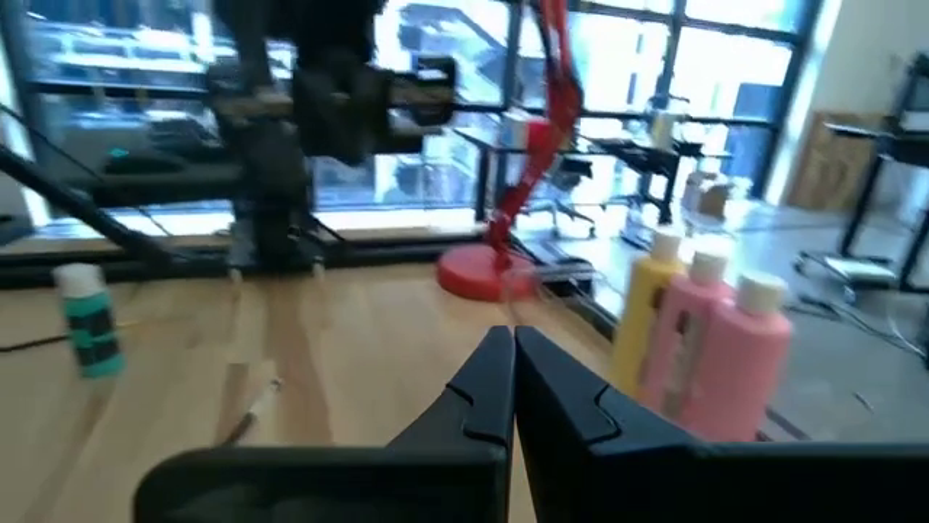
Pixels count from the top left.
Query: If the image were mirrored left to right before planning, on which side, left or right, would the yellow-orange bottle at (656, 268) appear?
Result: left
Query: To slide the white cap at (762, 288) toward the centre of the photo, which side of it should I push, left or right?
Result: right
